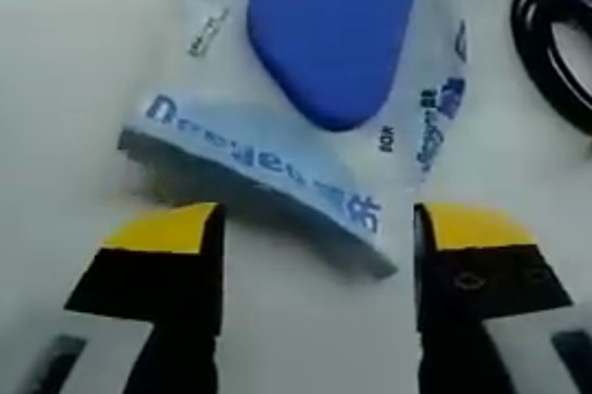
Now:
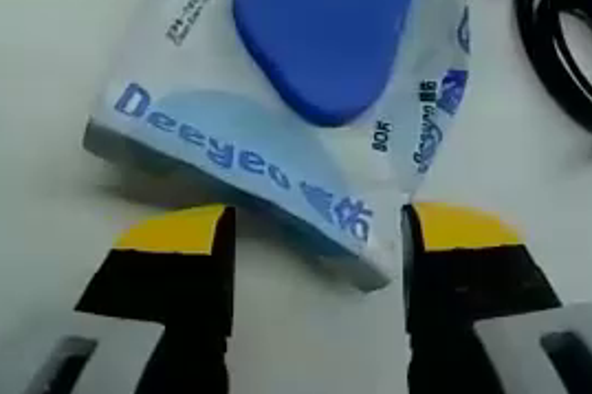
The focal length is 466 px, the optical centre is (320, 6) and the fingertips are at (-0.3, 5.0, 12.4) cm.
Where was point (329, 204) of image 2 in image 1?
[341, 200]
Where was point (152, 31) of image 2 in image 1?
[175, 48]
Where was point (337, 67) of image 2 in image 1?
[345, 77]
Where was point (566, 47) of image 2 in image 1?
[559, 54]
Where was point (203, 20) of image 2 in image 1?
[221, 37]
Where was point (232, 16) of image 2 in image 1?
[247, 33]
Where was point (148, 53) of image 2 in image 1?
[172, 68]
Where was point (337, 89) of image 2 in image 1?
[345, 96]
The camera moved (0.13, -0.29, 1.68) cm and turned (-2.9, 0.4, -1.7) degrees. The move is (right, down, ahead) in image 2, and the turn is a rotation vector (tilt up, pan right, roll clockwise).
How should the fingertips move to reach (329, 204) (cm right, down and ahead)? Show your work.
Match in image 1: (341, 200)
Lens distortion: significant, but it mostly cancels in the depth
Corrected for the turn = (341, 200) rotated by (2.9, -0.4, 1.7) degrees = (332, 173)
Parallax in y = 173 - 204 = -31 px
Pixels from centre = 173 - 6 = 167 px
Depth = (focal length * move down - pixels from centre * move ahead) / parallax = (466 * (-0.29) - 167 * 1.68) / (-31) = (-135.14 - 280.56) / (-31) = -415.7 / (-31) = 13.4 cm
Right of the camera ≈ 0.3 cm
Down from the camera ≈ 6.1 cm
Offset = (right, down, depth) - fingertips = (0.3, 6.1, 13.4) - (-0.3, 5.0, 12.4) = (0.6, 1.1, 1.0) cm
Between the fingers? maybe
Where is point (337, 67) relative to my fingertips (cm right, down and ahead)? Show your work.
Match in image 1: (345, 77)
Lens distortion: small
Corrected for the turn = (345, 77) rotated by (2.9, -0.4, 1.7) degrees = (340, 54)
Parallax in y = 54 - 67 = -13 px
Pixels from centre = 54 - 6 = 48 px
Depth = (focal length * move down - pixels from centre * move ahead) / parallax = (466 * (-0.29) - 48 * 1.68) / (-13) = (-135.14 - 80.64) / (-13) = -215.78 / (-13) = 16.6 cm
Right of the camera = (x - centre x) * depth / focal length = (337 - 320) * 16.6 / 466 = 0.6 cm
Down from the camera = (y - centre y) * depth / focal length = (67 - 6) * 16.6 / 466 = 2.2 cm
Offset = (right, down, depth) - fingertips = (0.6, 2.2, 16.6) - (-0.3, 5.0, 12.4) = (0.9, -2.8, 4.2) cm
Between the fingers? no
